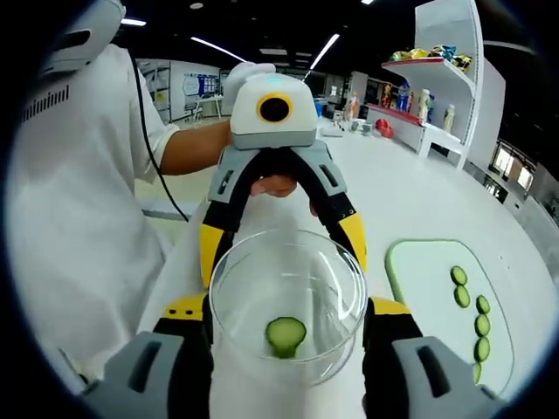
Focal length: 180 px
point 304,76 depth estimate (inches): 203.1
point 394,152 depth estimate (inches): 25.0
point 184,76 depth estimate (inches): 153.3
